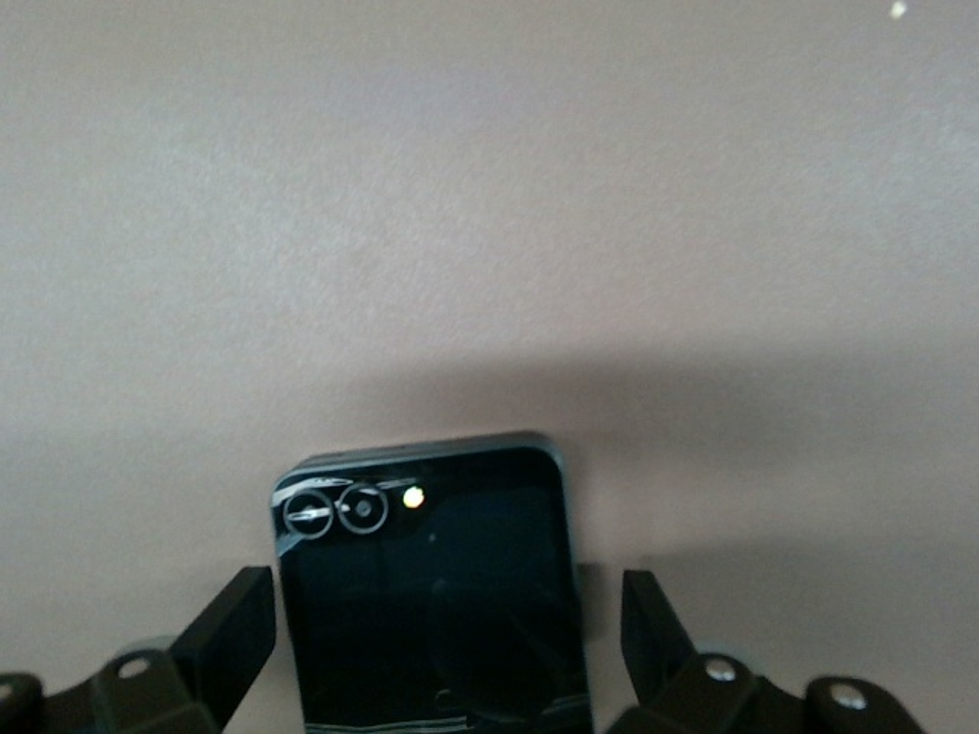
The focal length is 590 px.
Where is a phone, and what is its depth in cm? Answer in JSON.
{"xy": [426, 572], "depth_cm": 14.0}
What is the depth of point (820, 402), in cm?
15.1
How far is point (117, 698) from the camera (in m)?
0.098
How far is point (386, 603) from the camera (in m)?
0.140
